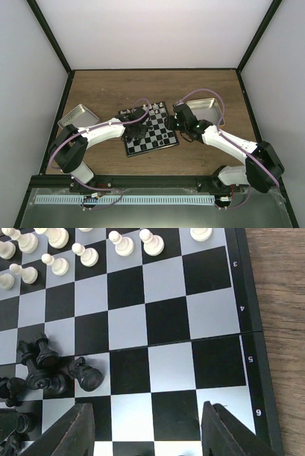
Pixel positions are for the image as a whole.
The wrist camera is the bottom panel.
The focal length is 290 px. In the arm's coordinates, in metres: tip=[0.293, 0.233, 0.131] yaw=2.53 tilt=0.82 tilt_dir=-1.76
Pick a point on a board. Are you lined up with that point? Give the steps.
Board: pixel (242, 287)
Spot straight below the gripper: (210, 413)
Offset right in the image: about 0.027 m
Offset up in the image: about 0.080 m
Image right, in the arm's axes = (cos(yaw), sin(yaw)) = (cos(2.53), sin(2.53)) = (-0.819, 0.574)
Image up, in the arm's axes = (-sin(yaw), cos(yaw)) = (-0.574, -0.819)
Move = offset right * image right + offset up * image up = 0.027 * (-0.819, 0.574) + 0.080 * (-0.574, -0.819) = (-0.068, -0.050) m
New position = tip + move = (0.293, 0.233) + (-0.068, -0.050) = (0.225, 0.183) m
Length of the move = sqrt((-0.068)^2 + (-0.050)^2) = 0.084 m
Lined up (within 0.02 m)? 0.084 >= 0.02, so no
